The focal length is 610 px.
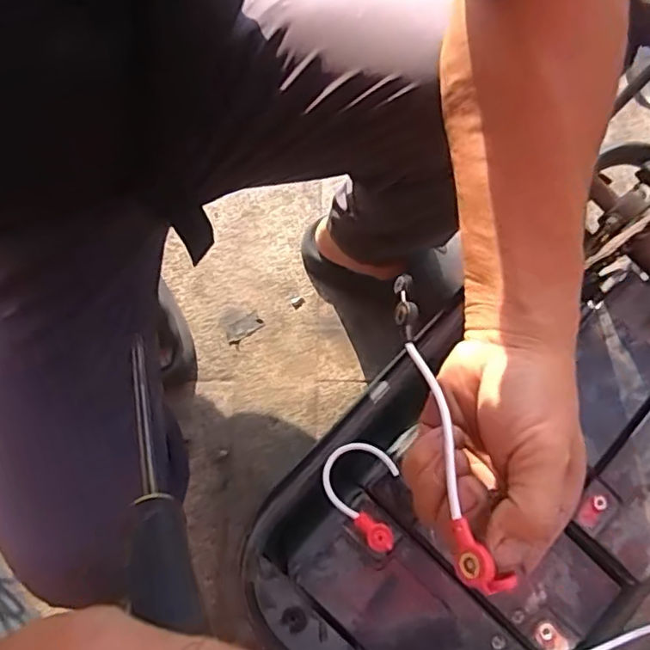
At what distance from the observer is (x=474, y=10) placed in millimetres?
304

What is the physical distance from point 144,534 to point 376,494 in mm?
178

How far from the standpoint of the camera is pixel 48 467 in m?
0.440

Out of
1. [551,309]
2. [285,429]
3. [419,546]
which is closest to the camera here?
[551,309]

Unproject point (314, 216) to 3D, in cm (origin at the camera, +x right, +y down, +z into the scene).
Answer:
(-1.5, -14.8, 83.1)

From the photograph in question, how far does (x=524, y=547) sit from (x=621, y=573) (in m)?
0.220

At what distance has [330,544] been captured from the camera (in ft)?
1.346

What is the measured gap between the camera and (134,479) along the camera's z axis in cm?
46.8

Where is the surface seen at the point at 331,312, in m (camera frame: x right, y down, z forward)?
(0.008, -0.016, 0.785)

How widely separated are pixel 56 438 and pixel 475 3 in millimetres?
390

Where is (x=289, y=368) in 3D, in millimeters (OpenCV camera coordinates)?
(-45, 54, 766)

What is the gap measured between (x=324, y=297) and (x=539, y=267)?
1.647 ft

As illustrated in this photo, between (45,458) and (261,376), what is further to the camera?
(261,376)

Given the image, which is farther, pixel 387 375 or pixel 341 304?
pixel 341 304

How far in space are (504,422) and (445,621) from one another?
20.5 cm

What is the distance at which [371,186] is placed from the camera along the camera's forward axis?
517 millimetres

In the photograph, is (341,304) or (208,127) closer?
(208,127)

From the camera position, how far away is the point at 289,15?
435mm

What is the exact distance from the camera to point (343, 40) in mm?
413

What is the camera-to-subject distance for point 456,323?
0.448m

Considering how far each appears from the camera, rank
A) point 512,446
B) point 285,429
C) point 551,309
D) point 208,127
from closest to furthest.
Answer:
point 512,446 < point 551,309 < point 208,127 < point 285,429

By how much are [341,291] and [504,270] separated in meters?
0.484

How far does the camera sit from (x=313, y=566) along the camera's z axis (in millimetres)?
407
